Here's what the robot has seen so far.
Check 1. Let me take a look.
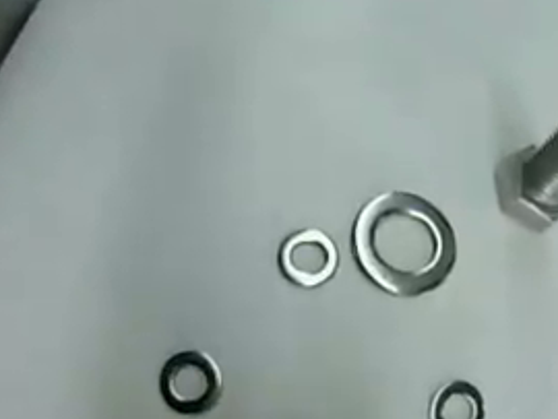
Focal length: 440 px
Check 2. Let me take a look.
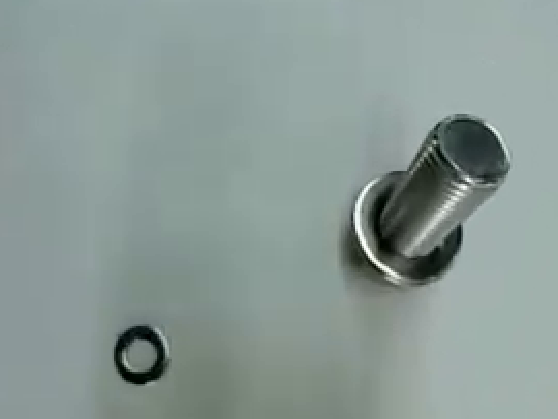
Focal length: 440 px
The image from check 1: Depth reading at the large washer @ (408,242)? 144 millimetres
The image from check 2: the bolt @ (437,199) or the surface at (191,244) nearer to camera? the bolt @ (437,199)
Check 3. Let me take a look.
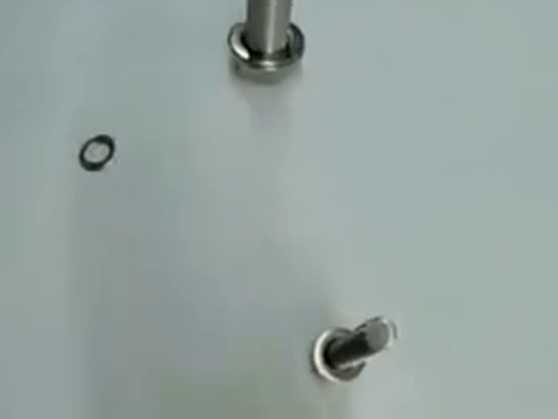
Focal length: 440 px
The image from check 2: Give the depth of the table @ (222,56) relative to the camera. 180 millimetres
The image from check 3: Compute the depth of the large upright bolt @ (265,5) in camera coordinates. 175 millimetres
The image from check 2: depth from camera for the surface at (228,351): 132 millimetres
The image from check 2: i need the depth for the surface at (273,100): 170 millimetres
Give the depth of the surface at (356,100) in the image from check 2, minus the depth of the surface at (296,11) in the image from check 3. -68 millimetres
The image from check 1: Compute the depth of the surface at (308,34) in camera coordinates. 187 millimetres
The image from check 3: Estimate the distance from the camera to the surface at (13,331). 154 millimetres
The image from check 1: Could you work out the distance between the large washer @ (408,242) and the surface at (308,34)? 105 millimetres
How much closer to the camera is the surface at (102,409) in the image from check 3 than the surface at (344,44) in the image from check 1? 40 millimetres
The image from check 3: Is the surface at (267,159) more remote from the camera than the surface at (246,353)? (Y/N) Y
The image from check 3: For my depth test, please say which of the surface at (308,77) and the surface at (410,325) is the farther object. the surface at (308,77)
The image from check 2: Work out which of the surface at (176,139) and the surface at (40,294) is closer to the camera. the surface at (40,294)
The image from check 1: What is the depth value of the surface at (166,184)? 153 millimetres
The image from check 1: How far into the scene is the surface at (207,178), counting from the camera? 154 millimetres
